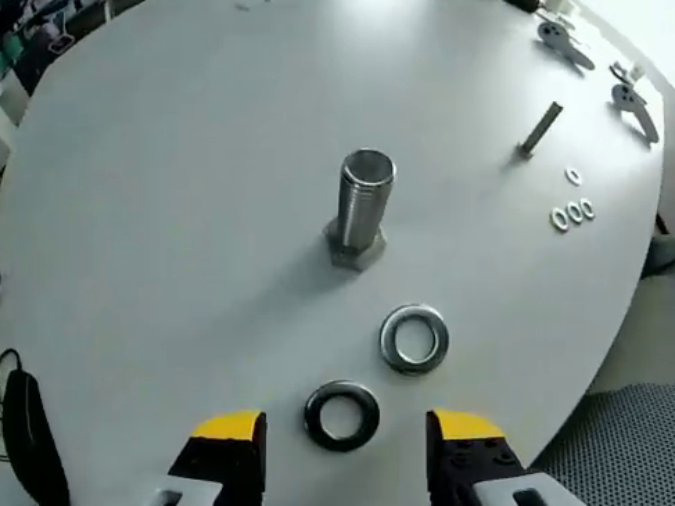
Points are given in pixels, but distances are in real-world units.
The spot at pixel 111,168 lies at a distance from the spot at pixel 284,192 of about 0.16 m.
The spot at pixel 390,216 lies at a distance from the spot at pixel 501,430 of about 0.14 m.
The spot at pixel 352,394 lies at a distance from the spot at pixel 300,426 of about 0.03 m.
The range from the camera to the spot at pixel 501,430 is 0.12 m.
The camera sees the spot at pixel 111,168 at a depth of 0.18 m.
